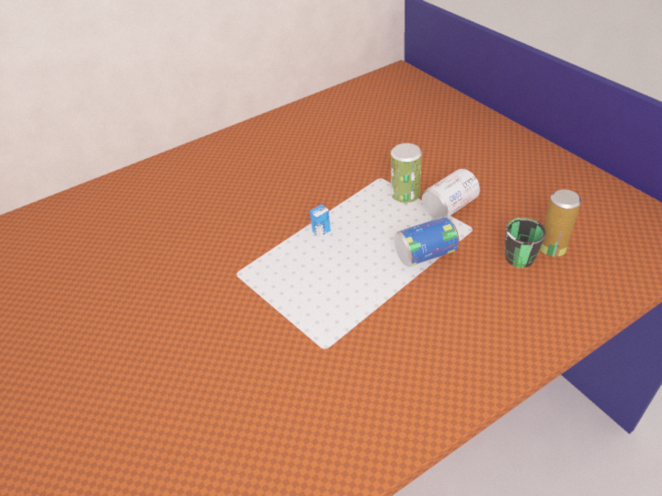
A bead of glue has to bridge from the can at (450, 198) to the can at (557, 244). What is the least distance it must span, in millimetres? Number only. 166
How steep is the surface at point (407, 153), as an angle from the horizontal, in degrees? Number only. 1
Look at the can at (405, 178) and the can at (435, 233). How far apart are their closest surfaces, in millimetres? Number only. 121
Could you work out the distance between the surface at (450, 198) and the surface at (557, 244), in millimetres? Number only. 228
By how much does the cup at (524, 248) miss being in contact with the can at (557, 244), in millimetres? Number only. 9
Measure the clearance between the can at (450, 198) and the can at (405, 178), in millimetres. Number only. 29
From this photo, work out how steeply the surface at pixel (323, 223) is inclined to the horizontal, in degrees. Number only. 90
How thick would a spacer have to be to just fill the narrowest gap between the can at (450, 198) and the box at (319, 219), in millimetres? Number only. 206
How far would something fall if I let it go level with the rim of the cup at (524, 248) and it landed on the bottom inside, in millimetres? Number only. 71
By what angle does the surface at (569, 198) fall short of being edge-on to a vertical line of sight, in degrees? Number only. 90
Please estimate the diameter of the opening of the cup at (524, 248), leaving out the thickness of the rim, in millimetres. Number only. 66
